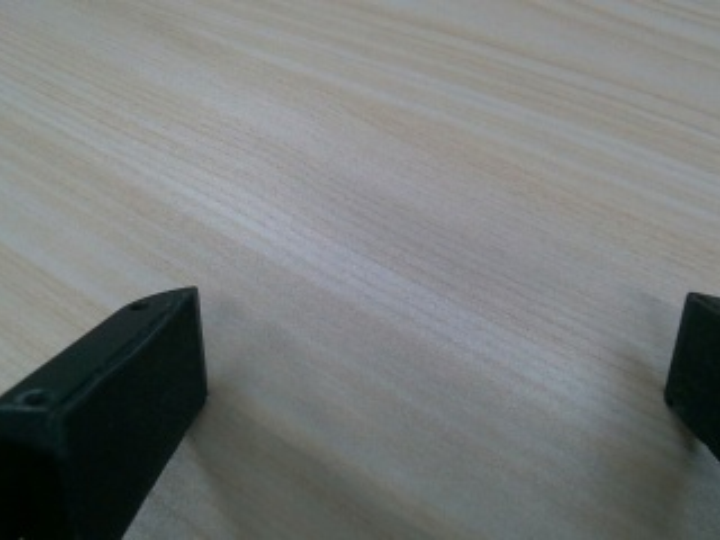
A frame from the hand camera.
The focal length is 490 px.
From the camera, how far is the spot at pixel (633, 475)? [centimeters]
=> I'd say 9.1 cm.
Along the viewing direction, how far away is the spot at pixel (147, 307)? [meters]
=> The camera is 0.073 m from the spot at pixel (147, 307).
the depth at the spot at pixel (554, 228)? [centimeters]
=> Approximately 11.5 cm.
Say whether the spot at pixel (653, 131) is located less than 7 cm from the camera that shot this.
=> no
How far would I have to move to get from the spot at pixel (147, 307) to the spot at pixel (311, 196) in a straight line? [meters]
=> It's about 0.058 m.
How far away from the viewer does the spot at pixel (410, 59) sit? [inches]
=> It's roughly 5.6 in from the lens.
